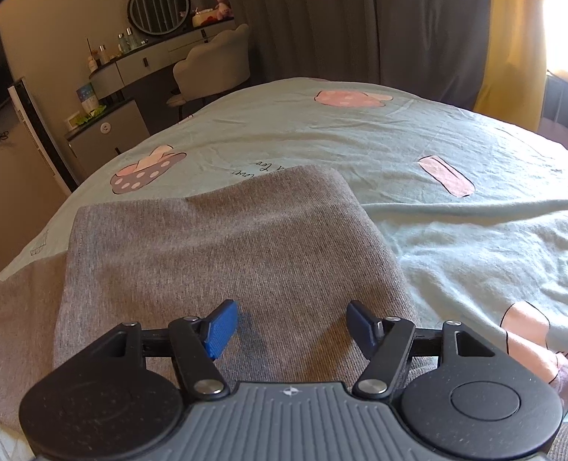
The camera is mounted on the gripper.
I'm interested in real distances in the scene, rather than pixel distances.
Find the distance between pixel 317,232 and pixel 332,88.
About 477 millimeters apart.
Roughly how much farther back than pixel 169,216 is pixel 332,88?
Pixel 332,88 sits 299 millimeters further back.
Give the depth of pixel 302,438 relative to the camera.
Looks like 41 millimeters.
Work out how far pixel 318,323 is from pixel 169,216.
Close to 177 millimeters.
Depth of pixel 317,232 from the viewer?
I'd say 209 millimeters.
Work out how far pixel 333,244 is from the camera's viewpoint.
Somewhere near 198 millimeters.
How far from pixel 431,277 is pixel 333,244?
Roughly 83 millimeters.
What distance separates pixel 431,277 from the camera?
I'd say 192 millimeters.
